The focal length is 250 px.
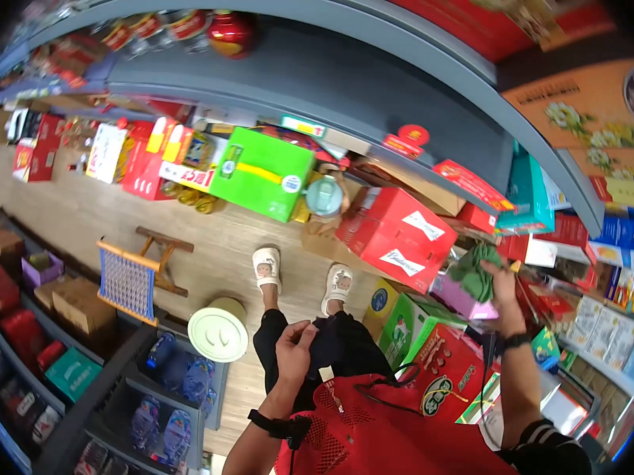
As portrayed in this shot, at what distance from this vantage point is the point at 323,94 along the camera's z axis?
43.8 centimetres

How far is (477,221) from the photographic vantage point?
0.606 metres

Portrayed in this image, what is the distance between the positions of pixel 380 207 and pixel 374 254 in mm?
112

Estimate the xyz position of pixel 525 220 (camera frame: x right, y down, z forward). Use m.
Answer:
(0.620, -0.052, 0.528)

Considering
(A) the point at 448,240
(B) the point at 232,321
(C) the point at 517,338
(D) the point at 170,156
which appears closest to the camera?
(C) the point at 517,338

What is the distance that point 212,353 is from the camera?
33.04 inches

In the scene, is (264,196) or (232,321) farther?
(232,321)

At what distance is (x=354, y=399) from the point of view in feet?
1.190

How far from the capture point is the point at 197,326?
2.711ft

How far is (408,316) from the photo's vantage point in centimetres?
78.6

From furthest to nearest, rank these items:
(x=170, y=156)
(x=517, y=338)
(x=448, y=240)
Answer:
1. (x=448, y=240)
2. (x=170, y=156)
3. (x=517, y=338)

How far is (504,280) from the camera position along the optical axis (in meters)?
0.360

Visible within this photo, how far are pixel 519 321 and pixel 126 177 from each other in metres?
1.212

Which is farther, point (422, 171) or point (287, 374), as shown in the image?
point (422, 171)

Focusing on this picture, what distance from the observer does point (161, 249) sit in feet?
3.099

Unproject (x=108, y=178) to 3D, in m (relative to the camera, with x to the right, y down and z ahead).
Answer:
(-0.751, -0.215, 0.625)

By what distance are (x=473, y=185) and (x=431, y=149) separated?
0.151 metres

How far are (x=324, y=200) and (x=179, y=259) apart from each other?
77.4 centimetres

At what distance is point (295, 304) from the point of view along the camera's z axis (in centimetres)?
108.2

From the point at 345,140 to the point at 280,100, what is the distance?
166 mm

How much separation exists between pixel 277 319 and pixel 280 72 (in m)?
0.774

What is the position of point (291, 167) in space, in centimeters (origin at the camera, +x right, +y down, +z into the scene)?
(-5.7, -15.4, 52.5)
